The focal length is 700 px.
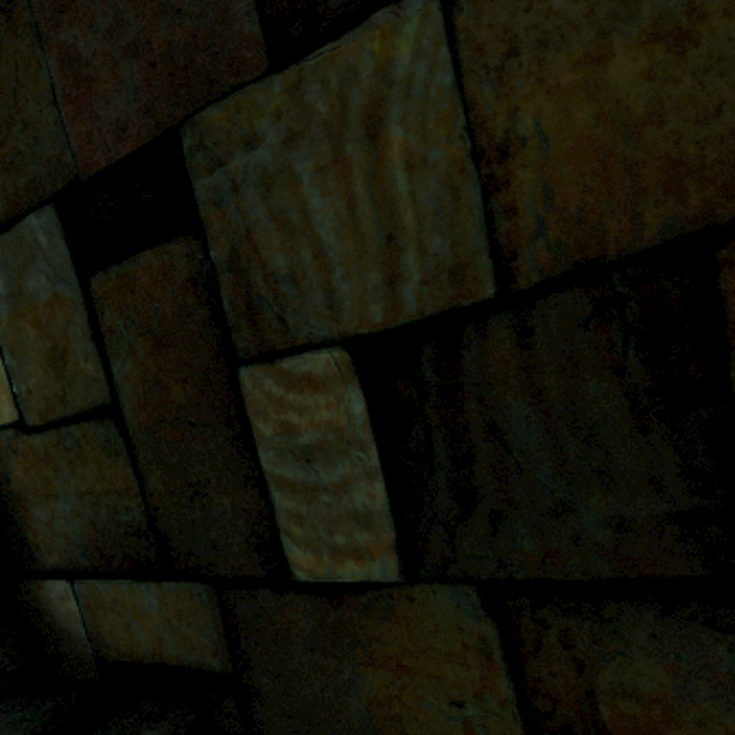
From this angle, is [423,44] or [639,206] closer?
[639,206]

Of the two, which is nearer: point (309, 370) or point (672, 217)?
point (672, 217)

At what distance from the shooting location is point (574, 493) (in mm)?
874

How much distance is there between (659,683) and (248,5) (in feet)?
3.54

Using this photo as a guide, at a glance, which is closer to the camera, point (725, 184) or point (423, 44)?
point (725, 184)

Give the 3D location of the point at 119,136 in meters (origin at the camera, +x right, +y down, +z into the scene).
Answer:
(-0.41, -0.38, 1.27)

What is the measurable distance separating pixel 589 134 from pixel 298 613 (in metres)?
0.87

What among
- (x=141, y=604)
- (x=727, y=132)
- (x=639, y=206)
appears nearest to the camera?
(x=727, y=132)

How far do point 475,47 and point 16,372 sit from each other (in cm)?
120

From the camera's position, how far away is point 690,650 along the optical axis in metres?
0.81

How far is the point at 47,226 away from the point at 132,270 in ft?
0.82

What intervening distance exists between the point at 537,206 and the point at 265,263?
444 millimetres

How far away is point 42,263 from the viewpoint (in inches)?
57.3

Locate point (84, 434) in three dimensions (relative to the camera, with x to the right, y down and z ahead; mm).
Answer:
(-582, 148, 1475)

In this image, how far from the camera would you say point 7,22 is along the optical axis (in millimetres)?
1391

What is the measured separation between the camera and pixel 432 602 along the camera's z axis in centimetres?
103

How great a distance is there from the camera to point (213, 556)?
4.27 feet

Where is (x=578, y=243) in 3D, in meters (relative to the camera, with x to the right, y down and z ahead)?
(0.25, -0.14, 0.84)

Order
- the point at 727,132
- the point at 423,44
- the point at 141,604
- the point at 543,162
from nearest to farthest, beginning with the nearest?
the point at 727,132 → the point at 543,162 → the point at 423,44 → the point at 141,604

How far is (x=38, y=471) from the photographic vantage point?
1.60 meters

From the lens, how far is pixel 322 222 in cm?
105

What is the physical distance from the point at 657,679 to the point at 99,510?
1149mm

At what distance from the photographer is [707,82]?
2.43ft
